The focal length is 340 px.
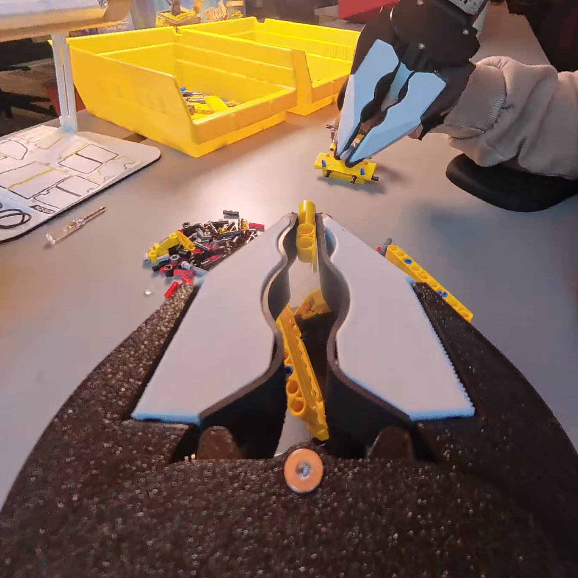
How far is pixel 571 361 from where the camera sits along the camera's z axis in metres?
0.229

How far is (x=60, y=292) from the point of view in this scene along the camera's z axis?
0.927 feet

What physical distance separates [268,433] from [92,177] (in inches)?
13.90

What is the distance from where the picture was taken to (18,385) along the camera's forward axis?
0.753 ft

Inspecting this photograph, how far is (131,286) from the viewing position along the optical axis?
0.942 feet

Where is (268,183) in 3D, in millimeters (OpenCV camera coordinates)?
(-24, -131, 401)

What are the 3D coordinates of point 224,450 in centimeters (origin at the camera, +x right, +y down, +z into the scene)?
(-1.1, 2.7, 6.2)

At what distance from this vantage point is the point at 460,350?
0.249 feet

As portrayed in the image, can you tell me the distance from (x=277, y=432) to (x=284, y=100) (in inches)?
18.17

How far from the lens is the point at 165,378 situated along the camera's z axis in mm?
75

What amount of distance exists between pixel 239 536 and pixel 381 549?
0.019m

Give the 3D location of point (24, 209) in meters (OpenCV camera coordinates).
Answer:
(-0.260, -0.083, 0.352)

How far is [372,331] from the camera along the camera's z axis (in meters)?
0.082

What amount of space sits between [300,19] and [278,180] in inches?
32.74

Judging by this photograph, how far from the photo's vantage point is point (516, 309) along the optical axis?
0.855ft

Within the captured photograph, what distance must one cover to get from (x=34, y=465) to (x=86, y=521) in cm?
1.8

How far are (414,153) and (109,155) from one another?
402 mm

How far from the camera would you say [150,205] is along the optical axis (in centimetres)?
36.8
